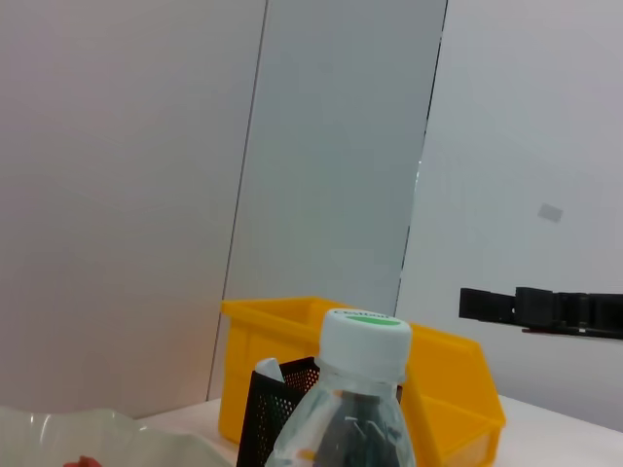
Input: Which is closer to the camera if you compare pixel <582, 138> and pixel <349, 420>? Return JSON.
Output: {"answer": "pixel <349, 420>"}
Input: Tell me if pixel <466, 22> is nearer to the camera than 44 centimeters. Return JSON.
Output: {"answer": false}
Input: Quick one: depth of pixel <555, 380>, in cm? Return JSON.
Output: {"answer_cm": 85.4}
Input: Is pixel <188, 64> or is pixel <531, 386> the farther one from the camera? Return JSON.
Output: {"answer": "pixel <531, 386>"}
